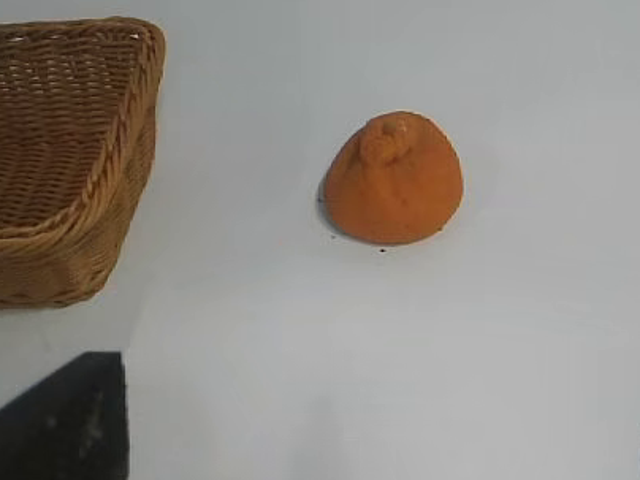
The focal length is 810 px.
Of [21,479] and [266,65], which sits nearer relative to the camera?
[21,479]

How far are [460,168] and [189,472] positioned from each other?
0.232 meters

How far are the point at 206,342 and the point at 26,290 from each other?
0.102m

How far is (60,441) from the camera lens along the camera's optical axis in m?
0.102

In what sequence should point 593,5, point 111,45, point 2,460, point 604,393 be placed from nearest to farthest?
point 2,460 → point 604,393 → point 111,45 → point 593,5

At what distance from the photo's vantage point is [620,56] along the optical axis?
573 millimetres

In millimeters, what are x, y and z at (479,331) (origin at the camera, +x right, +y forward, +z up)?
(85, 430, -49)

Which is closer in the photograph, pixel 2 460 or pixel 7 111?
pixel 2 460

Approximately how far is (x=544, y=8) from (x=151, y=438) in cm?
43.5

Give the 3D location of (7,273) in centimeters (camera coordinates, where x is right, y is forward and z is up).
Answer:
(-16.1, 43.9, -1.7)

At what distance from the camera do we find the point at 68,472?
0.344ft

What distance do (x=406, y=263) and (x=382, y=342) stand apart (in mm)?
56

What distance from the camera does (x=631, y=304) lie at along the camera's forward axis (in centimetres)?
43.0

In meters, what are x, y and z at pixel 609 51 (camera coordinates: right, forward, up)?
(0.212, 0.579, 0.139)

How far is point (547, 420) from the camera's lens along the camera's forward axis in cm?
39.1

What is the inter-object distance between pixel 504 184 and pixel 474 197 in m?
0.022

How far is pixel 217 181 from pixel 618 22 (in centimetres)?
32.8

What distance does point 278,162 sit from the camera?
53.9 centimetres

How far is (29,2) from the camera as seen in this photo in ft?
2.321

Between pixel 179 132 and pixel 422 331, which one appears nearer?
pixel 422 331

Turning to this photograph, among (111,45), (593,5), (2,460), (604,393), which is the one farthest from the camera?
(593,5)

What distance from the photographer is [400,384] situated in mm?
416

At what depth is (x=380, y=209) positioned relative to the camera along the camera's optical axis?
1.523ft
